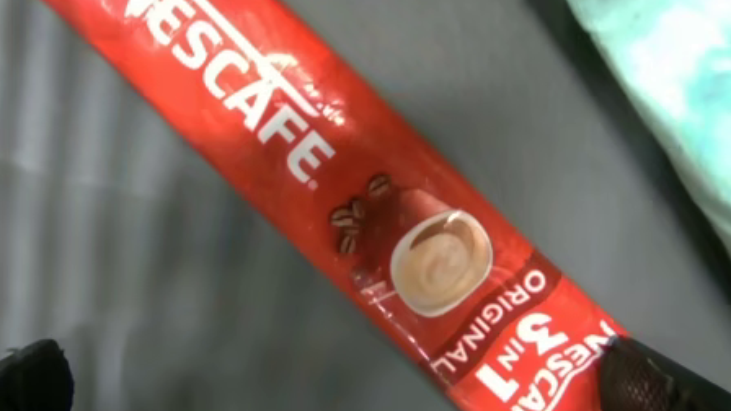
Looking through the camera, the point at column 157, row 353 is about 10.8 cm away.
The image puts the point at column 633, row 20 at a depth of 7.7 cm.
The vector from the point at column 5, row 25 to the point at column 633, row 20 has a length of 11.0 cm.
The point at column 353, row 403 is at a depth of 10.7 cm.
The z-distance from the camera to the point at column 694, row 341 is 9.9 cm.
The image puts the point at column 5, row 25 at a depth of 9.7 cm.
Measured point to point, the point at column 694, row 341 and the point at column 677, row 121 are 4.3 cm apart.
